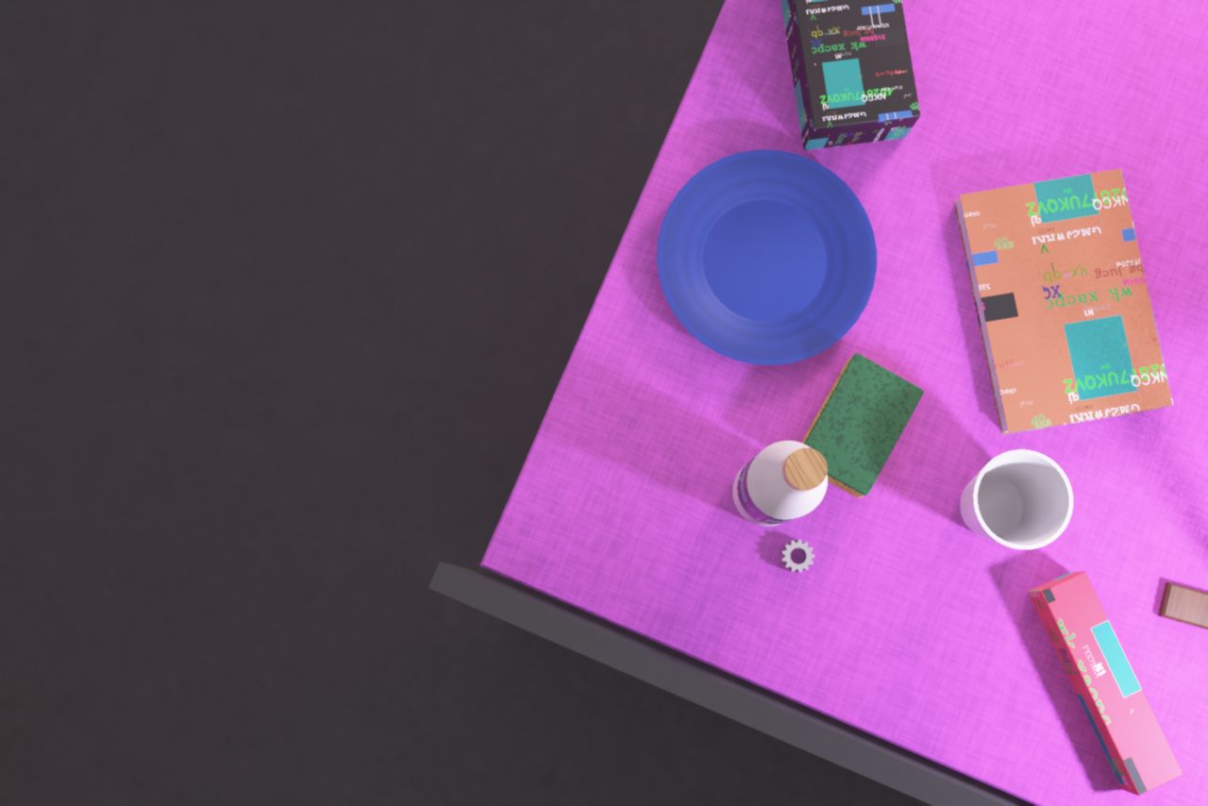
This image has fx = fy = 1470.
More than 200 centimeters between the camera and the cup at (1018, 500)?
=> nope
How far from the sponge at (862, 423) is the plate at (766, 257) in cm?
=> roughly 17 centimeters
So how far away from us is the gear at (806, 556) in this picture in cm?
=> roughly 125 centimeters
